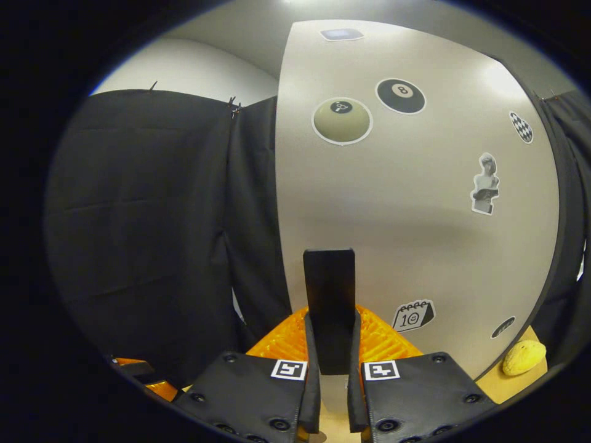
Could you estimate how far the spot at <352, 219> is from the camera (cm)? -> 14.2 cm
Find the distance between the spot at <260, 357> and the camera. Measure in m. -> 0.066 m
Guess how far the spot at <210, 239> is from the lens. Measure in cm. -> 45.4 cm
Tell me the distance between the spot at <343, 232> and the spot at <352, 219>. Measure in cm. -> 1.3 cm
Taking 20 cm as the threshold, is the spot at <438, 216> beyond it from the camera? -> No
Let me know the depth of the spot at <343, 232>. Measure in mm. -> 144 mm
